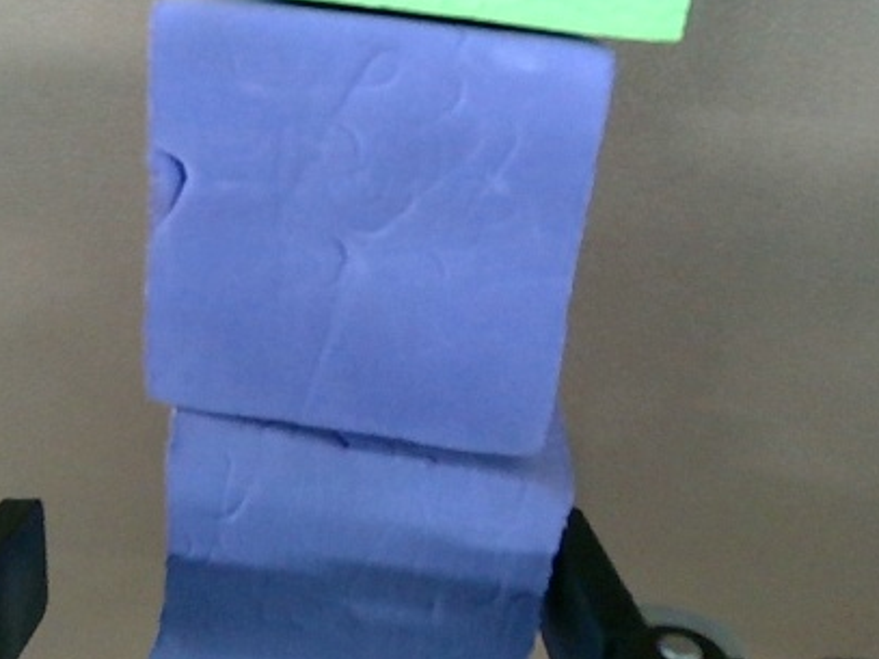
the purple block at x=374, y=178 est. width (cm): 6
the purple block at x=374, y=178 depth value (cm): 11
